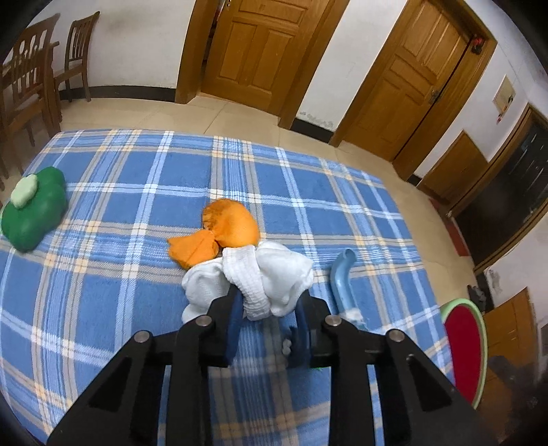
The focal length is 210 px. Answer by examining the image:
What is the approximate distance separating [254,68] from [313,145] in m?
0.837

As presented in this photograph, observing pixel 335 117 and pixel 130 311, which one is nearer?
pixel 130 311

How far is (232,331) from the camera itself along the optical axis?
7.5 cm

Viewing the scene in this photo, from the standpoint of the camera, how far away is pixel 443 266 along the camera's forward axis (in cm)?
125.5

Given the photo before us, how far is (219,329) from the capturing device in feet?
0.233

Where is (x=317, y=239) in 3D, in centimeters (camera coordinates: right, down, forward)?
(4.5, 1.2, 20.3)

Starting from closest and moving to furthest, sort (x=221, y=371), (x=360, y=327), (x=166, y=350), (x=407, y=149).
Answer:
(x=166, y=350), (x=221, y=371), (x=360, y=327), (x=407, y=149)

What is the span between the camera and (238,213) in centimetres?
14.1

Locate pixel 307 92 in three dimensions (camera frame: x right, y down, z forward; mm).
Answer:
(262, -999, 1318)

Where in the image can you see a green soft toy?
(34, 213)

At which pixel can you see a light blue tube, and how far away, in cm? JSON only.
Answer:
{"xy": [341, 278], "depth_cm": 16.7}

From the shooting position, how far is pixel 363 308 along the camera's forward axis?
171 mm

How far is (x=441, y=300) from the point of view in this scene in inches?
40.43

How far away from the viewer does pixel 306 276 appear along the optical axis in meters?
0.101

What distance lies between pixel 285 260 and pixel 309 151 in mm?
1504

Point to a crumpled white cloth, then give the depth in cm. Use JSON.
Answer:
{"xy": [260, 278], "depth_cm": 10.1}

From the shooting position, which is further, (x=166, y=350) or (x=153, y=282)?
(x=153, y=282)

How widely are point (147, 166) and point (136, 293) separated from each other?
13.7 cm

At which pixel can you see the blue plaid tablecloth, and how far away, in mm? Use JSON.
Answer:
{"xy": [120, 274], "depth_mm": 122}

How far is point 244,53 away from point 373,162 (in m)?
1.535

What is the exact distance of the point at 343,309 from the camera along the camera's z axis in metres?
0.153
